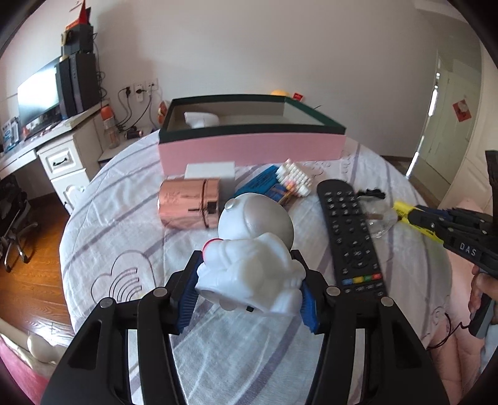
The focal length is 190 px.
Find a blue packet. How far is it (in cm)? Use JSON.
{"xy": [265, 184], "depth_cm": 20.7}
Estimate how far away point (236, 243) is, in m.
0.08
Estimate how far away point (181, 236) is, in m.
0.16
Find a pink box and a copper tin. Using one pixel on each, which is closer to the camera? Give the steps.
Pink box: at (249, 150), depth ≈ 24.3 cm
Copper tin: at (190, 204), depth ≈ 14.8 cm
Depths: 14.8 < 24.3
Answer: copper tin
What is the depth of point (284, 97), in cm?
42.0
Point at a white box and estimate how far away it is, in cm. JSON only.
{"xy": [210, 171], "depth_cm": 18.0}
